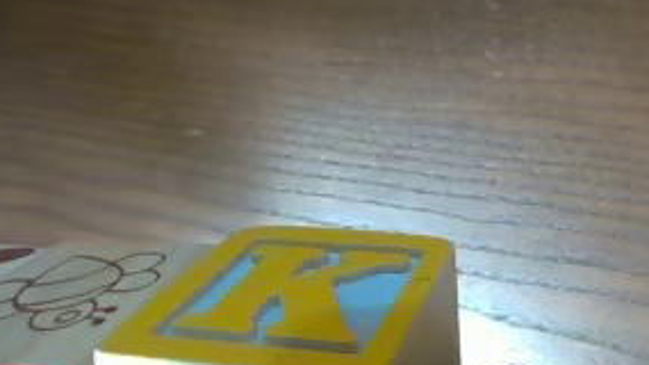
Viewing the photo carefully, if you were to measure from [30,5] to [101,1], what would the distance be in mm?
24

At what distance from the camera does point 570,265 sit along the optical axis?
214 millimetres

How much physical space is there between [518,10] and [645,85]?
4.3cm

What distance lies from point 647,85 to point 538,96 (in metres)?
0.032

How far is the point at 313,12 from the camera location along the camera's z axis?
0.225 m

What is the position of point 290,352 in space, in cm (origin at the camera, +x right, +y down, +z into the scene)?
(-0.3, 1.8, 8.0)

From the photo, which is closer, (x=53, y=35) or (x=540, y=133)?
(x=540, y=133)

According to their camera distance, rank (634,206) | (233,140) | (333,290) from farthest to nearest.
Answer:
(233,140) → (634,206) → (333,290)

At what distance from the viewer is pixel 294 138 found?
234mm

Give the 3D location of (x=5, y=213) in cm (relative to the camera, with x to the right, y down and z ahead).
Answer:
(-10.2, 1.0, 26.9)

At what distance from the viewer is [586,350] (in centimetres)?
21.7

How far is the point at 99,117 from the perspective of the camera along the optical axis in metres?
0.252

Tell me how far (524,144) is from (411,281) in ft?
0.435

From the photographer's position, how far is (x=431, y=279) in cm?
9.1

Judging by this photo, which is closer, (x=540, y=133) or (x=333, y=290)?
(x=333, y=290)

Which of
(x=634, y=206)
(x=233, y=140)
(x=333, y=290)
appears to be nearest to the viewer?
(x=333, y=290)

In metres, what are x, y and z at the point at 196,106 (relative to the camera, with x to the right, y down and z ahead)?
(-0.038, -0.024, 0.242)

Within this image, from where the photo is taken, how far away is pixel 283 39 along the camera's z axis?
9.03 inches

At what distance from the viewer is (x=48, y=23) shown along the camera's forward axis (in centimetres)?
25.2

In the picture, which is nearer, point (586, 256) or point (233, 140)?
point (586, 256)

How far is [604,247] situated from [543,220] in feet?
0.066

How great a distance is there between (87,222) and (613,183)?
16.8 cm

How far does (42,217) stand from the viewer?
0.265 meters
